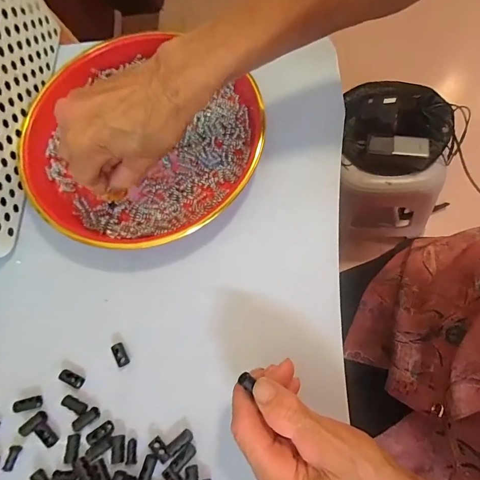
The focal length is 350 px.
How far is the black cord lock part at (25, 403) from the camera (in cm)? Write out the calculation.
Edge pixels: (12, 408), (43, 400)
True span ≈ 2.5 cm
Span in the image = √((43 − 12)² + (408 − 400)²) = 32 px
Depth = focal length × true span ÷ span in the image = 350 × 2.5 ÷ 32 = 27.3 cm
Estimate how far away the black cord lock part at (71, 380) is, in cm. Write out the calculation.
Edge pixels: (60, 372), (83, 385)
True span ≈ 2.1 cm
Span in the image = √((83 − 60)² + (385 − 372)²) = 26 px
Depth = focal length × true span ÷ span in the image = 350 × 2.1 ÷ 26 = 28.3 cm
